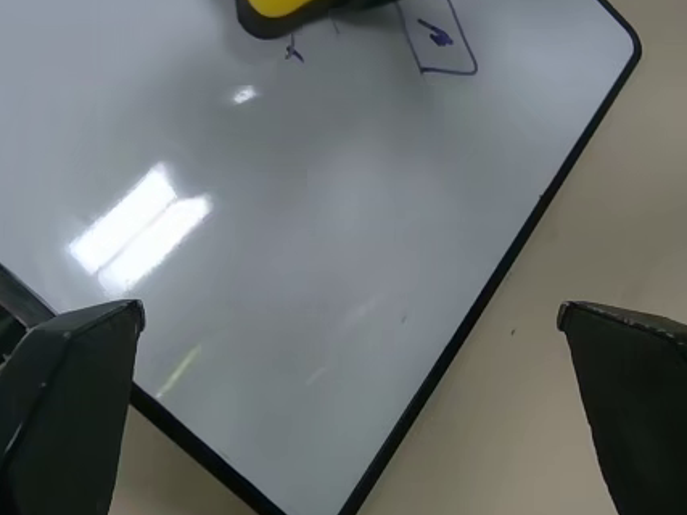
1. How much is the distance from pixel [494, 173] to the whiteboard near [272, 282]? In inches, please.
4.1
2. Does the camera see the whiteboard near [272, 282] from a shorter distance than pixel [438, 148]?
Yes.
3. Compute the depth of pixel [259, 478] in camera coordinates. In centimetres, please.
17.9
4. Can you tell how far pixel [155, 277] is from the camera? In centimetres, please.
18.2
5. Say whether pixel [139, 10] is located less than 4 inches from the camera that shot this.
No.
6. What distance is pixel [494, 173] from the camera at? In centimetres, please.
25.1
